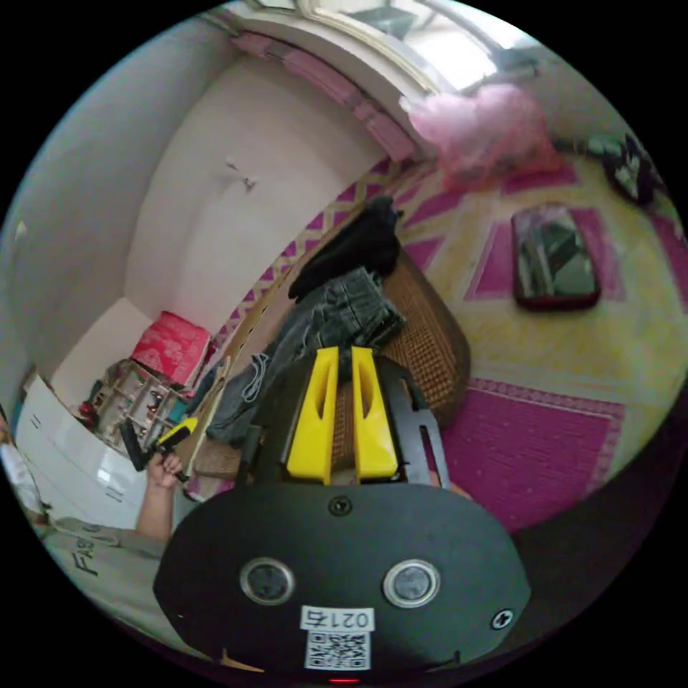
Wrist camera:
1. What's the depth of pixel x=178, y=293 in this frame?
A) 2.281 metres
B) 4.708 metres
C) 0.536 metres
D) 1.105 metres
A
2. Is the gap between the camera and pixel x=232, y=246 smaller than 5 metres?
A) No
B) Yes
B
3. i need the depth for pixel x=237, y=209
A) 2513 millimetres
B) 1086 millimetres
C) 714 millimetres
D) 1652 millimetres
D
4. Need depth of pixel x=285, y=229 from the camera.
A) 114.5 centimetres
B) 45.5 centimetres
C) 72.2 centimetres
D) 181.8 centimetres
D
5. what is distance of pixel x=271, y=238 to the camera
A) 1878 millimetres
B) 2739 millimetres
A
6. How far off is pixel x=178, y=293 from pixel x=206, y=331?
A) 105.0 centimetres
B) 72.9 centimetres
B
